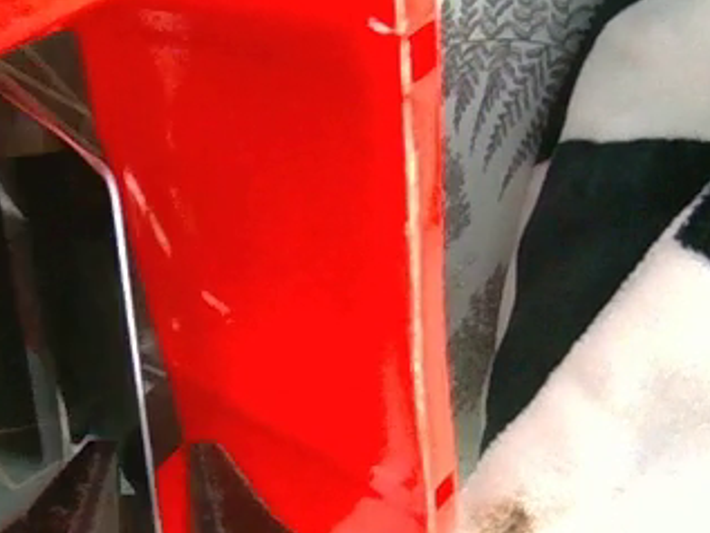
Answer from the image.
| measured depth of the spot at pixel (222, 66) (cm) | 15.1 |
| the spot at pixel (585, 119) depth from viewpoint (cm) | 31.0 |
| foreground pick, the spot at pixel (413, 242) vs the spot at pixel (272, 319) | spot at pixel (413, 242) |
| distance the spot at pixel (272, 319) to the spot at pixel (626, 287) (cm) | 10.6 |
